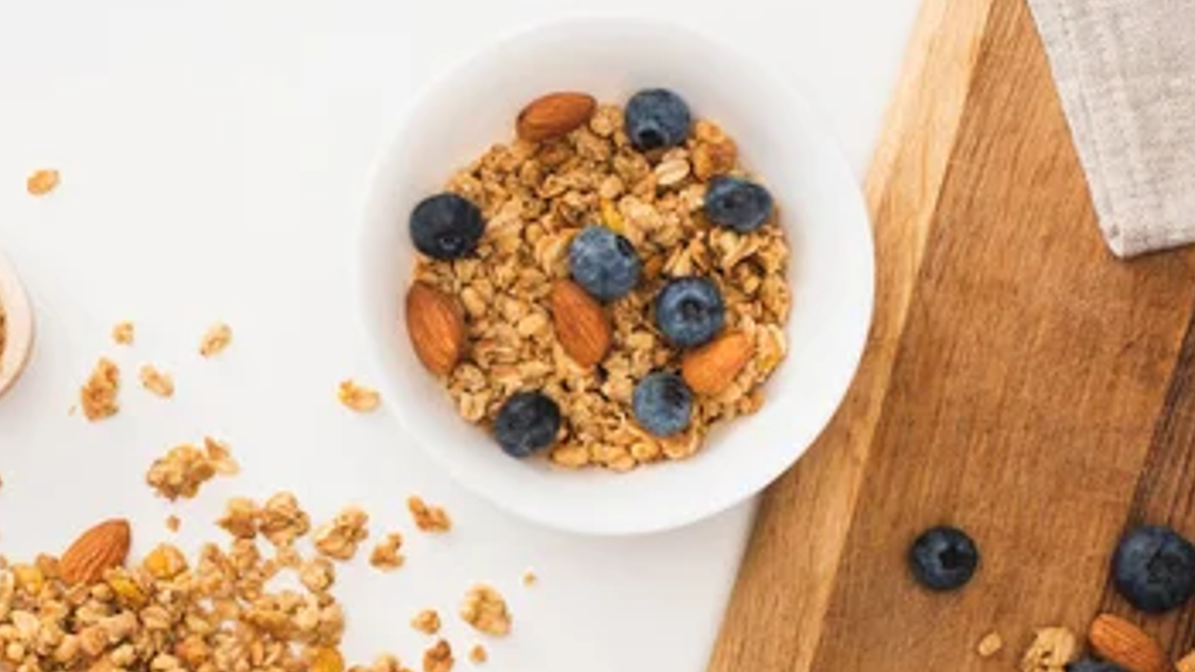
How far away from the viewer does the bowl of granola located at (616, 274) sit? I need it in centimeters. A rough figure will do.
About 69 centimeters.

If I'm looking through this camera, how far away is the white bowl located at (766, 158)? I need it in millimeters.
About 704 millimeters.

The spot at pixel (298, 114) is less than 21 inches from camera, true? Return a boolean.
False

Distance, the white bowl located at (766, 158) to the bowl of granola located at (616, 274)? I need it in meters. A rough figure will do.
About 0.05 meters.

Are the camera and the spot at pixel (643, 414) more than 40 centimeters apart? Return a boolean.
True

